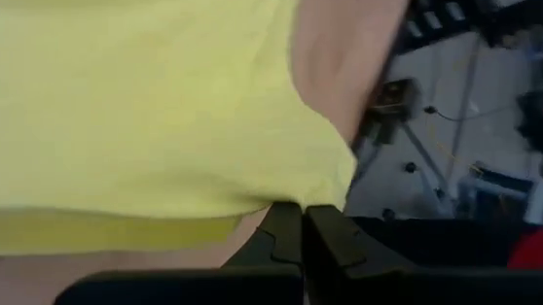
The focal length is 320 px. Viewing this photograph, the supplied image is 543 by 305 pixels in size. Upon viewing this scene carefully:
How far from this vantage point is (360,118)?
0.377 metres

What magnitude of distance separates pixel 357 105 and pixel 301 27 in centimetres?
11.5

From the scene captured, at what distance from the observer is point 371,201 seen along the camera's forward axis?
1.597m

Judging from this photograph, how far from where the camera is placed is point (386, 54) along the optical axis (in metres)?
0.425

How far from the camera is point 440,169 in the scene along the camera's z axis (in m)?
2.111

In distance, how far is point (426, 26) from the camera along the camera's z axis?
697mm

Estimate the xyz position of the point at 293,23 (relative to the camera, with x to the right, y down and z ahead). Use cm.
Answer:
(2.2, -13.1, 31.8)

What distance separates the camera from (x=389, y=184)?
1.716 m

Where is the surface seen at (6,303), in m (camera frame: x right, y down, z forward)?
(-0.138, 0.079, 0.165)

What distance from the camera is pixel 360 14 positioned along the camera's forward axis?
396 mm

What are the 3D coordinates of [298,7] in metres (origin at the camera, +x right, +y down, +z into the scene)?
(0.028, -0.152, 0.325)

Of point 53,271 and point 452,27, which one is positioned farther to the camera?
point 452,27

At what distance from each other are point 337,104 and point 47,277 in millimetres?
293

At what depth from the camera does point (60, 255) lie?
18.1cm

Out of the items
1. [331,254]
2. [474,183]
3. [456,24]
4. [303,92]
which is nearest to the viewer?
[331,254]

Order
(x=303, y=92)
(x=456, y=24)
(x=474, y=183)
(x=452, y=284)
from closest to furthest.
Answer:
1. (x=452, y=284)
2. (x=303, y=92)
3. (x=456, y=24)
4. (x=474, y=183)

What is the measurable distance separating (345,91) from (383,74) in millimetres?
89

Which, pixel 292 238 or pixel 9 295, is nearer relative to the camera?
pixel 292 238

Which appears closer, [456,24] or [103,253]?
[103,253]

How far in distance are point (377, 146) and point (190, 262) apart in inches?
9.76

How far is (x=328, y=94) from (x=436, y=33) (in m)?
0.520

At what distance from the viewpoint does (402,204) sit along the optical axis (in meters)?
1.773

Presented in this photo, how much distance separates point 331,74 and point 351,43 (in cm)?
6.2
